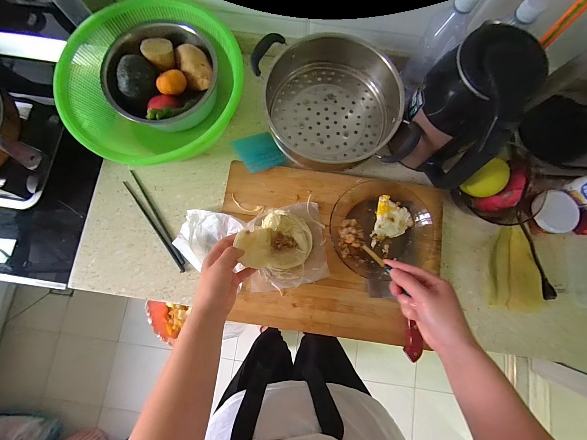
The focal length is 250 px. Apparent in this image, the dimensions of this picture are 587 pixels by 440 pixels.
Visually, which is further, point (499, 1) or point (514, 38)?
point (499, 1)

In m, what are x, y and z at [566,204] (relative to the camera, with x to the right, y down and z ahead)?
(0.518, -0.029, 0.472)

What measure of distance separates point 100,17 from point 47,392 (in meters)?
1.63

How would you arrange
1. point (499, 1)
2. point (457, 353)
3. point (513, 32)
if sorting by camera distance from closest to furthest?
point (457, 353), point (513, 32), point (499, 1)

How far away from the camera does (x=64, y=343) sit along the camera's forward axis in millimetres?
1269

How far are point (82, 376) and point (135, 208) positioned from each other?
55.65 inches

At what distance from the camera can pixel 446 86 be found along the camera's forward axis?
398 millimetres

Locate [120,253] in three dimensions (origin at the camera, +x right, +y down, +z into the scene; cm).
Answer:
(-35.8, 7.0, 51.5)

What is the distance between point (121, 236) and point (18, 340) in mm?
1381

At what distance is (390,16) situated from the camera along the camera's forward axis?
550mm

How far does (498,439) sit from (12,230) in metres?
0.96

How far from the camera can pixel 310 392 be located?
0.42 m

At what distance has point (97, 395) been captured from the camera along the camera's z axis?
1.36m

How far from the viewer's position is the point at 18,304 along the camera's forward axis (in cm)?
125.5

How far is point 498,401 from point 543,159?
1.916ft

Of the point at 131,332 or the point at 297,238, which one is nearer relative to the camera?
the point at 297,238

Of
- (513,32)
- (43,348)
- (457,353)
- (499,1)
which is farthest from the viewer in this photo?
(43,348)

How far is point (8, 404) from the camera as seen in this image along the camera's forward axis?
1169mm

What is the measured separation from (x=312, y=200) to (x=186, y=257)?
0.28 meters

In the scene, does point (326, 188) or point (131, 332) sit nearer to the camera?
point (326, 188)

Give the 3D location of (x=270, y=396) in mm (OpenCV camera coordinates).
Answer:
(-39, 298, 420)

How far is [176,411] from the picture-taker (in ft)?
0.97

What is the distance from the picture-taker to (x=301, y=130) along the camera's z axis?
522mm
